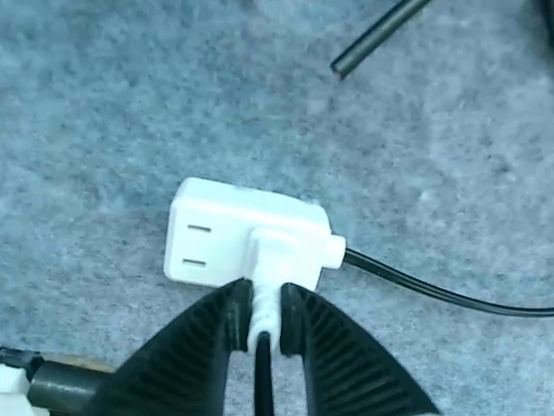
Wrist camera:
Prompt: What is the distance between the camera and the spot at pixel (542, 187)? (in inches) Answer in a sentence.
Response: The camera is separated from the spot at pixel (542, 187) by 4.8 inches.

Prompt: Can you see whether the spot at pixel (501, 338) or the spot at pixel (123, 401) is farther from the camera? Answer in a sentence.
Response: Of the spot at pixel (501, 338) and the spot at pixel (123, 401), the more distant from the viewpoint is the spot at pixel (501, 338).

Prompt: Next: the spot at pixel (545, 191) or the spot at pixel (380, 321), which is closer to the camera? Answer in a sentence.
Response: When the spot at pixel (545, 191) and the spot at pixel (380, 321) are compared by distance to the camera, the closer is the spot at pixel (545, 191).

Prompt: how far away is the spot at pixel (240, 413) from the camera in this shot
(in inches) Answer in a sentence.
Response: From where the picture was taken, the spot at pixel (240, 413) is about 6.6 inches away.

